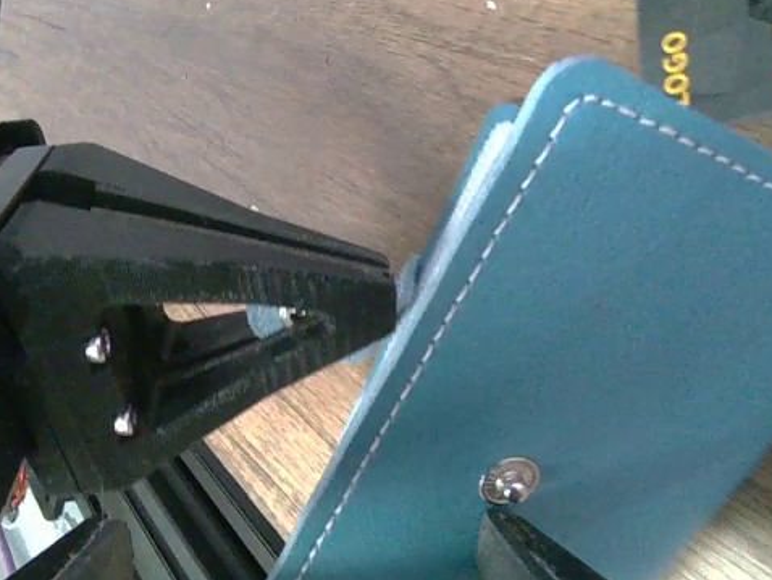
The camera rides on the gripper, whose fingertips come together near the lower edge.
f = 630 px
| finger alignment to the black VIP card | 7.9 centimeters right, then 7.7 centimeters up. |
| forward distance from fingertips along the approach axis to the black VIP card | 6.1 centimeters. |
